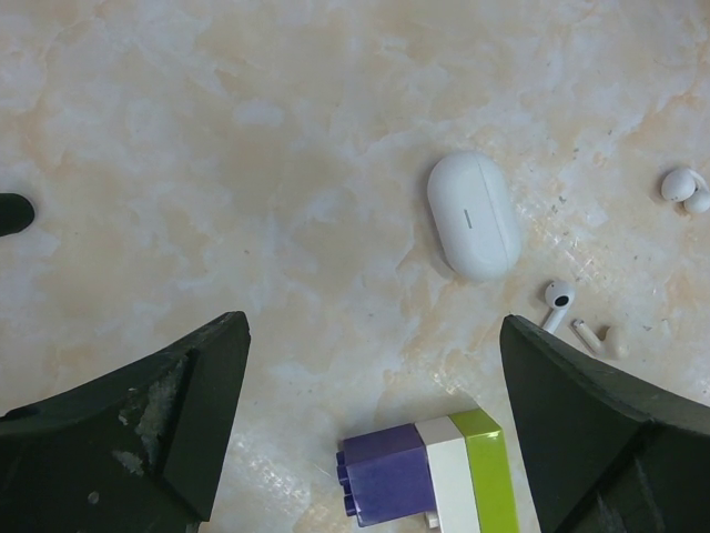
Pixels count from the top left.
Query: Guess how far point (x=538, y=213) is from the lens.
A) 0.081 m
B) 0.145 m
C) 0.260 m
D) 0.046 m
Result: C)
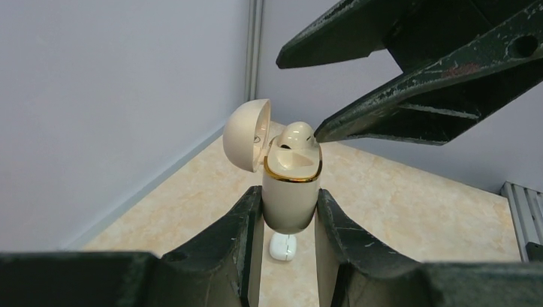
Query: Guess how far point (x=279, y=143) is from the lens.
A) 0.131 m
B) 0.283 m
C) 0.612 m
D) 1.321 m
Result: A)
